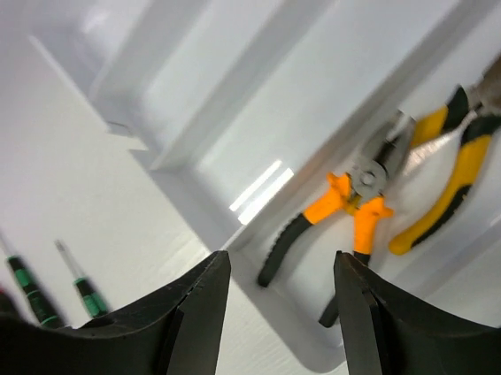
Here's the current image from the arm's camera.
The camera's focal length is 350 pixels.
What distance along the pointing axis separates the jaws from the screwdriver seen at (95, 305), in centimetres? approx. 5.7 cm
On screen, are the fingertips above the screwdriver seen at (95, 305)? yes
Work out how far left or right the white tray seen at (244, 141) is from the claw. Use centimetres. 2.7 cm left
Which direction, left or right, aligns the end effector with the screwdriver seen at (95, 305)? left
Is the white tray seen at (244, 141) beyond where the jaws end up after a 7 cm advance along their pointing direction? yes
